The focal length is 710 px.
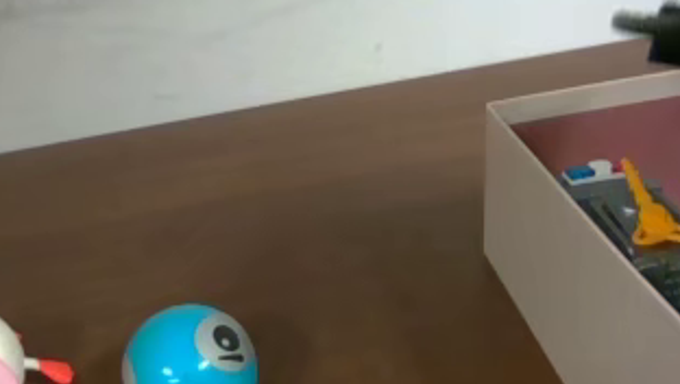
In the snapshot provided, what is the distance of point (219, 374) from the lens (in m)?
0.28

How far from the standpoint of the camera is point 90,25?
1.851 feet

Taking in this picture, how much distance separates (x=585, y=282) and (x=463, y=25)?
382mm

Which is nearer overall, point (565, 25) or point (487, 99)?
point (487, 99)

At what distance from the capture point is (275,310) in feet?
1.27

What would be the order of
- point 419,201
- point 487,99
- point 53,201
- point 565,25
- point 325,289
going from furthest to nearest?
point 565,25 > point 487,99 > point 53,201 > point 419,201 > point 325,289

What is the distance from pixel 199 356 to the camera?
0.929ft

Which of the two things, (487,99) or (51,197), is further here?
(487,99)

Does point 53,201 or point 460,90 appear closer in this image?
point 53,201

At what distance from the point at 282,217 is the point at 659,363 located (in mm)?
265

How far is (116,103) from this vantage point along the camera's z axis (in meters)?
0.60

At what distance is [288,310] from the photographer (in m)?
0.39

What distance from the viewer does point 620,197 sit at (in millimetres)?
360

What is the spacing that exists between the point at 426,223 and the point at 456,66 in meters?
0.24

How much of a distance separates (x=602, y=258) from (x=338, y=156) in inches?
11.03

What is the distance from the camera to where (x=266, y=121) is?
0.60m

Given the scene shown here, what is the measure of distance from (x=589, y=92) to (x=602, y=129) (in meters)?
0.02

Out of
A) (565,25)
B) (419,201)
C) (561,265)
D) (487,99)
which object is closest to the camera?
(561,265)

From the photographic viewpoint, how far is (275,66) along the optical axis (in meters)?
0.61

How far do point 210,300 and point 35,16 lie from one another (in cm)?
31.0

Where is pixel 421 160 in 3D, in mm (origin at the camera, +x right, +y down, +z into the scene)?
(56, -22, 516)

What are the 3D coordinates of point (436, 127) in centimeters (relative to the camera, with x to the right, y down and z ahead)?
(7.1, -4.9, 55.7)

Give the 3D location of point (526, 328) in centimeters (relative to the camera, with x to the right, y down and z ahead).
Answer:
(8.9, 6.6, 36.2)
